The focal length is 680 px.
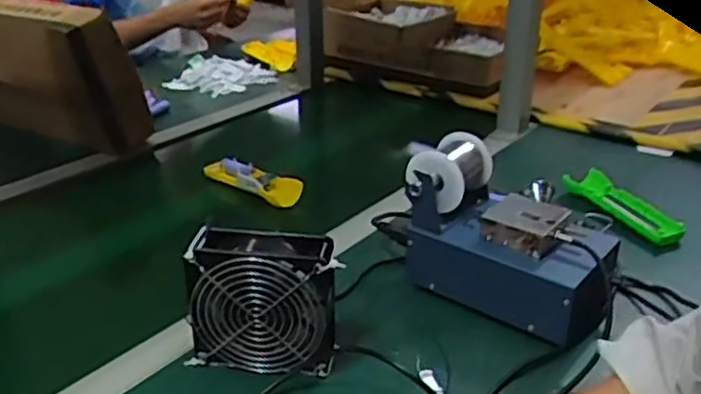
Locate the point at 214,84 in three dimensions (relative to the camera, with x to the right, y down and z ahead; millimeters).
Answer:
(-267, -222, 1327)

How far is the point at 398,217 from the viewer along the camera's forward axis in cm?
76.9

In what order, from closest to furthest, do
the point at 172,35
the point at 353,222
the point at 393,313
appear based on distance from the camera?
the point at 393,313 < the point at 353,222 < the point at 172,35

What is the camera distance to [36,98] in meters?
1.067

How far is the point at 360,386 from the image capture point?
57.3cm

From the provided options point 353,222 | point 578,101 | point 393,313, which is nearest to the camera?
point 393,313

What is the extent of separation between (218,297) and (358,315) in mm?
159

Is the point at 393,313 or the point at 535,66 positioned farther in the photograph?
the point at 535,66

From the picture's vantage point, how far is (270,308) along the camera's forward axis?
1.835 feet

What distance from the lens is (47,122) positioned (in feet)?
3.614

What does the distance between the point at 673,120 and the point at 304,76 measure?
70.1 cm

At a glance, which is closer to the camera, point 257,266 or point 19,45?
point 257,266

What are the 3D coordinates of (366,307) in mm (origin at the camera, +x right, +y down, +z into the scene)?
(16, 109, 671)

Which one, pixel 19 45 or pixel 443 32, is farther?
pixel 443 32

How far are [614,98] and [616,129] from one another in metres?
0.091

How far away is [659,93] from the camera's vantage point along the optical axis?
3.592ft

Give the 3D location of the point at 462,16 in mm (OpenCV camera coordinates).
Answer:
(205, -331, 1238)

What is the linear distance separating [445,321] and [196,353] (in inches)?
9.20

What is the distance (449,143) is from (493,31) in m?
0.680

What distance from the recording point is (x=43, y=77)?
39.85 inches

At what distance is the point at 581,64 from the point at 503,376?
0.783m

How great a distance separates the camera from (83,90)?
955mm

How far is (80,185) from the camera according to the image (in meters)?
1.033
